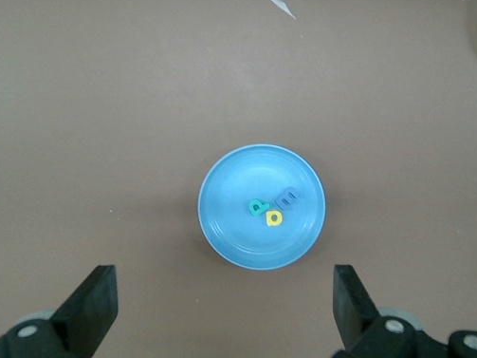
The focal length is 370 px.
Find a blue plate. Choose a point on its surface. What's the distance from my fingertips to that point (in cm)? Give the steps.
Where the fingertips would meet: at (226, 273), depth ~ 16.4 cm
Blue plate: at (258, 172), depth ~ 58.7 cm
Forward = object depth - fingertip depth = 58.7 - 16.4 = 42.3 cm
Right of the fingertips ~ 2.5 cm
Down from the fingertips ~ -0.2 cm
Total distance = sqrt(forward**2 + right**2 + down**2) = sqrt(42.3**2 + 2.5**2 + (-0.2)**2) = 42.4 cm
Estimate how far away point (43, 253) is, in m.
0.590
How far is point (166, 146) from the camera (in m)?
0.589
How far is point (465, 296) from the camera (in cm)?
60.4
